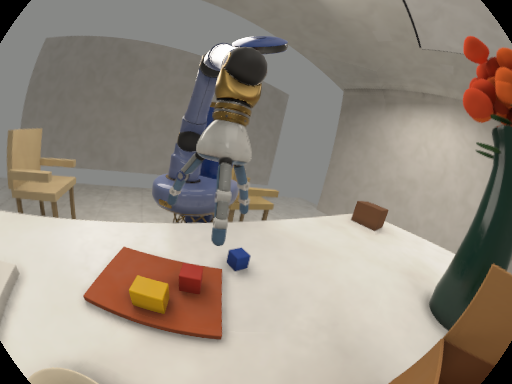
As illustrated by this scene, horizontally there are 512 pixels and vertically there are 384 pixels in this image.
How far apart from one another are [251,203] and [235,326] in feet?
5.425

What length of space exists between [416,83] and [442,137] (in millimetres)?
1177

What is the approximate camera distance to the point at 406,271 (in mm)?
443

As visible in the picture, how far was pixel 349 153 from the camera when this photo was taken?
3768 millimetres

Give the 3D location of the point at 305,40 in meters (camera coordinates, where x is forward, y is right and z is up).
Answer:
(2.337, 0.903, 2.763)

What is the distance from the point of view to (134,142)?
3539mm

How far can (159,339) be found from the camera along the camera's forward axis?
153mm

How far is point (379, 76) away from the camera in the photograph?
253.1 cm

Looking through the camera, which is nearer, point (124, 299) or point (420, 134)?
point (124, 299)

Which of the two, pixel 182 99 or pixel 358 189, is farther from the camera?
pixel 182 99

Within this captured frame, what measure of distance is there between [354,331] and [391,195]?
3.757 meters

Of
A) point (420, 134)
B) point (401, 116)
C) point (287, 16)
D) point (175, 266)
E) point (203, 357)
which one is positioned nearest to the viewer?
point (203, 357)

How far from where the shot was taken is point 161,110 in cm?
367.2

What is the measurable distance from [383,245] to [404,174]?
3.177 meters

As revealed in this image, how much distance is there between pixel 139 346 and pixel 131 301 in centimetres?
7.3

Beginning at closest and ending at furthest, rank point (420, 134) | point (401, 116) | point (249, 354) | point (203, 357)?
point (203, 357), point (249, 354), point (420, 134), point (401, 116)

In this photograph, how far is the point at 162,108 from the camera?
3668 mm

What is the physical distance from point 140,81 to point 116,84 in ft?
2.061

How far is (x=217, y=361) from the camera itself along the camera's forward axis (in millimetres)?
149

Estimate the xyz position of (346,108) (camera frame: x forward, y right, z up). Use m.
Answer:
(3.782, 2.296, 2.119)

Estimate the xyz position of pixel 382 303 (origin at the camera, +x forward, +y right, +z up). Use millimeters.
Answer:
(290, 302, -266)

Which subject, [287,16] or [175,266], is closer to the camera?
[175,266]

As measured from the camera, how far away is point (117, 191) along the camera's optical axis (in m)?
2.374
